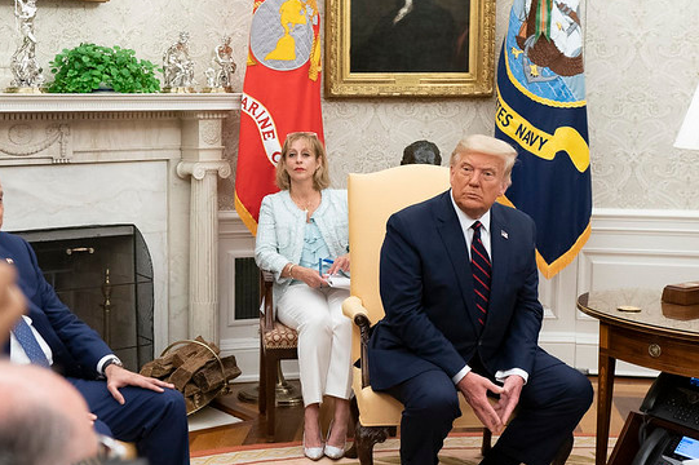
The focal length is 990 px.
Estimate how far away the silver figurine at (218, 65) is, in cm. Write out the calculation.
Edge pixels: (226, 36), (224, 92)
True size ≈ 30.2 cm
Size in the image = √((226 − 224)² + (92 − 36)²) = 56 px
Distance from the camera = focal length × true size ÷ size in the image = 990 × 30.2 ÷ 56 = 533.9 cm
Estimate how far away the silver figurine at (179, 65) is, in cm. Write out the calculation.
Edge pixels: (181, 31), (180, 93)
True size ≈ 32.1 cm
Size in the image = √((181 − 180)² + (93 − 31)²) = 62 px
Distance from the camera = focal length × true size ÷ size in the image = 990 × 32.1 ÷ 62 = 512.6 cm
